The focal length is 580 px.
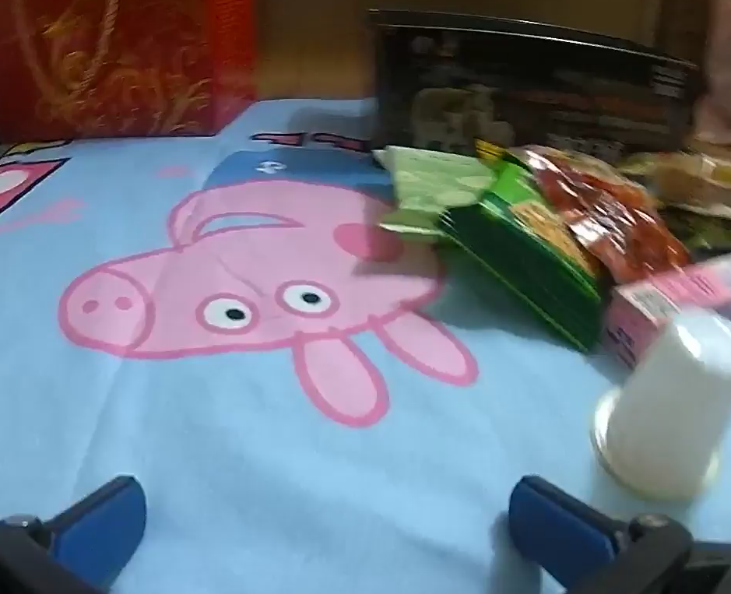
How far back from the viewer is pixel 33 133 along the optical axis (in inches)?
18.18

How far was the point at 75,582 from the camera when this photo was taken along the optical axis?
69 mm

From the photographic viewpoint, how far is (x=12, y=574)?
0.068 m

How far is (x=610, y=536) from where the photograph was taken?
3.76 inches

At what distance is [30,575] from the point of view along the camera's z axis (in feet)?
0.224
